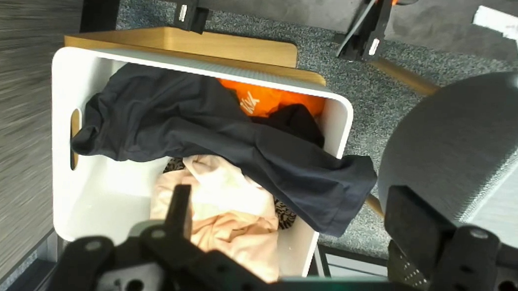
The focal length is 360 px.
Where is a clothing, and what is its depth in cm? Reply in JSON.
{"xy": [162, 113], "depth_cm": 54.8}
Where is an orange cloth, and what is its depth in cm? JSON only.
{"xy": [263, 99], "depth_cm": 54.9}
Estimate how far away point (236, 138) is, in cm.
52.4
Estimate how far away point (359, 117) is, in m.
1.237
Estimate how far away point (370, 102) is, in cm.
121.3
